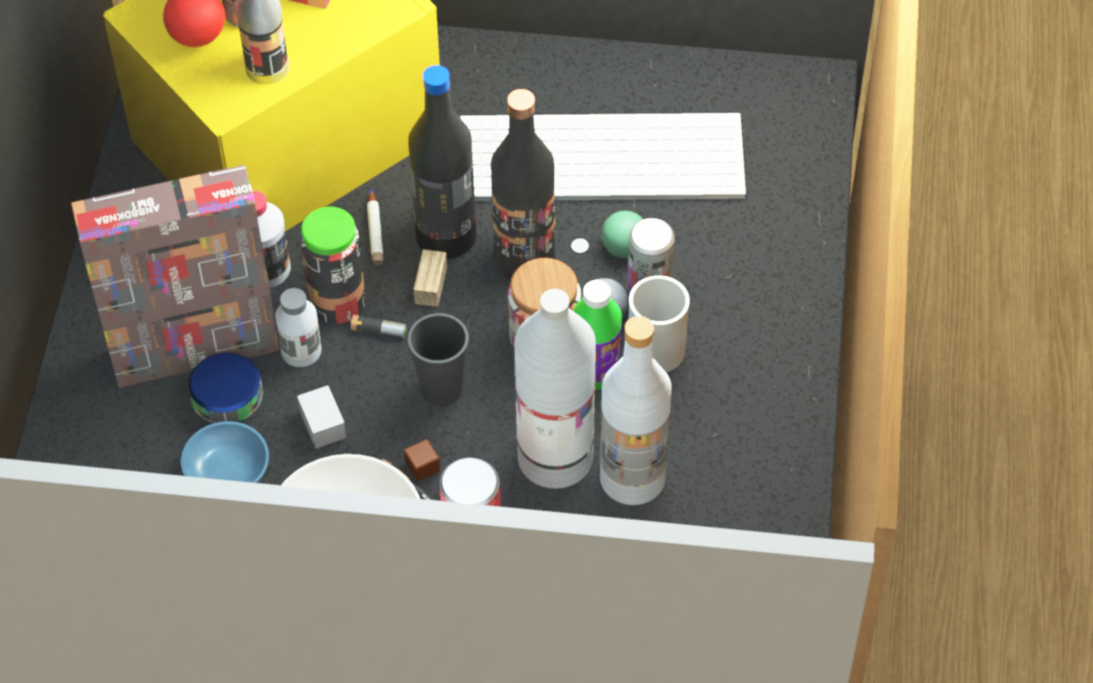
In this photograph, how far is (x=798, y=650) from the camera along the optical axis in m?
2.370

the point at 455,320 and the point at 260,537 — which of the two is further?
the point at 455,320

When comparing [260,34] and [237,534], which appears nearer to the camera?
[237,534]

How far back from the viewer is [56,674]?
260.6 centimetres

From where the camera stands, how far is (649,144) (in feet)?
10.222

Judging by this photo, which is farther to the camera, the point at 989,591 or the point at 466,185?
the point at 989,591

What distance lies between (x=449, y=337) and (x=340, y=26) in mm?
399

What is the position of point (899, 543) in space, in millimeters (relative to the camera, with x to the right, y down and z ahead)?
(516, 295, 3593)

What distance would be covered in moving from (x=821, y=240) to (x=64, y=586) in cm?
108.5

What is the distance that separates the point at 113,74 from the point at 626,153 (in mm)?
745

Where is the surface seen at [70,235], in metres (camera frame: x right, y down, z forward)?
(-0.622, -0.139, 3.213)

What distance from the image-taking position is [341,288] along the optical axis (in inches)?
114.92

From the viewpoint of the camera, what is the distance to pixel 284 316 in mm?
2879

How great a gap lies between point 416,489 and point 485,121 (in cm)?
54.8

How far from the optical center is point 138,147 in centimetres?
313.9

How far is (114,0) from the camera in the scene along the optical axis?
4.210 meters

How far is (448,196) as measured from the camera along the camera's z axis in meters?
2.935
